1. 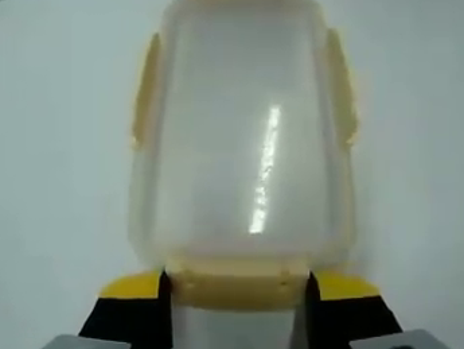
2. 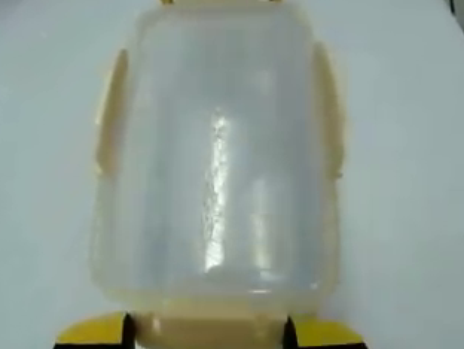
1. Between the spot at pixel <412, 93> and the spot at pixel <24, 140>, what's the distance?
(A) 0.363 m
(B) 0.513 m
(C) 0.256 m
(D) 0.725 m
(A) 0.363 m
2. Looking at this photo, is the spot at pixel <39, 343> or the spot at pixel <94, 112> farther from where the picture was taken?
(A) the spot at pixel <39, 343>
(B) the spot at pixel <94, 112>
(B) the spot at pixel <94, 112>
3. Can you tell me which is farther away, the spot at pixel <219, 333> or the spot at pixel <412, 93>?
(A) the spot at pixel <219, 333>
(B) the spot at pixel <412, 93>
(B) the spot at pixel <412, 93>
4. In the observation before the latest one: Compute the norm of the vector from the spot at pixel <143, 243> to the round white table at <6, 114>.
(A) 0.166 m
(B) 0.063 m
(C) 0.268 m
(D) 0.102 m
(A) 0.166 m
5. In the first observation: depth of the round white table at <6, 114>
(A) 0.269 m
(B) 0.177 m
(B) 0.177 m
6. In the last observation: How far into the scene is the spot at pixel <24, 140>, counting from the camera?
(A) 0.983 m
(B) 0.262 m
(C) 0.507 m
(B) 0.262 m
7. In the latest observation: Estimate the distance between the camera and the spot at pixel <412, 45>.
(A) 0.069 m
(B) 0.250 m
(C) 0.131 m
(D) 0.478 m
(B) 0.250 m
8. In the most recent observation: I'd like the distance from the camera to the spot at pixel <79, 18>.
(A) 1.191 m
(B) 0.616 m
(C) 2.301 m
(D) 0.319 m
(D) 0.319 m
